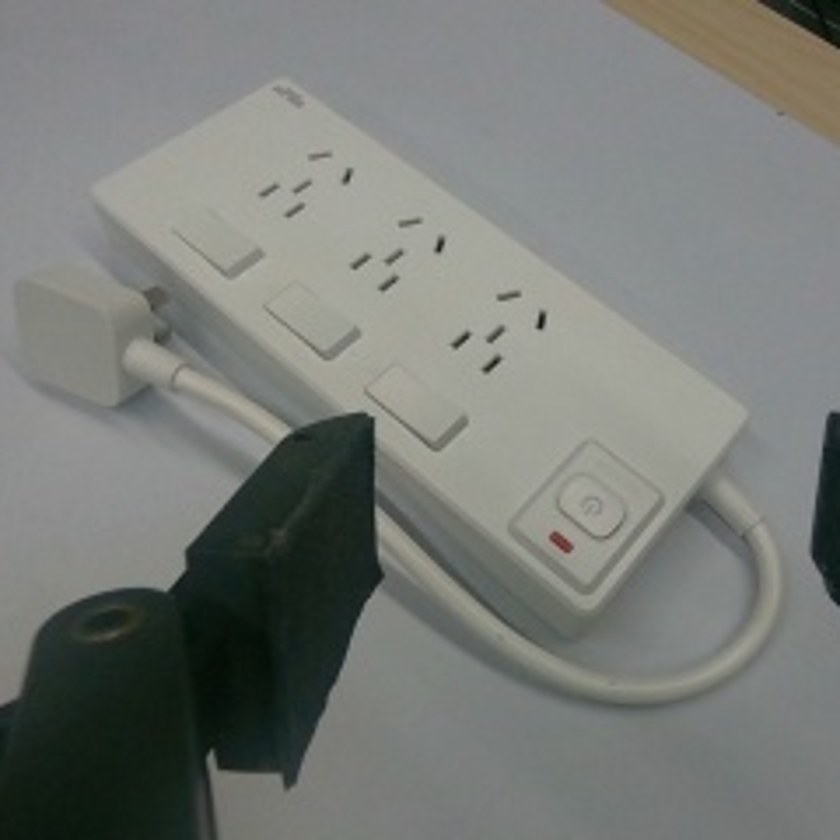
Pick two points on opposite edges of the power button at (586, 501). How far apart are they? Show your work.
Actual size ≈ 1.8 cm
Opposite edges: (567, 482), (614, 529)
Apparent size = √((614 - 567)² + (529 - 482)²) = 66 px
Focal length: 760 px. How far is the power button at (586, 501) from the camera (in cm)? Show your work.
Depth = focal length × actual size / apparent size = 760 × 1.8 / 66 = 20.7 cm
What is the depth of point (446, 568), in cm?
22.6
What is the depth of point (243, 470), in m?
0.234
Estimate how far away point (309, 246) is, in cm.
24.8
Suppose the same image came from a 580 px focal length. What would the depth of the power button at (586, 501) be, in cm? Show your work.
Depth = focal length × actual size / apparent size = 580 × 1.8 / 66 = 15.8 cm
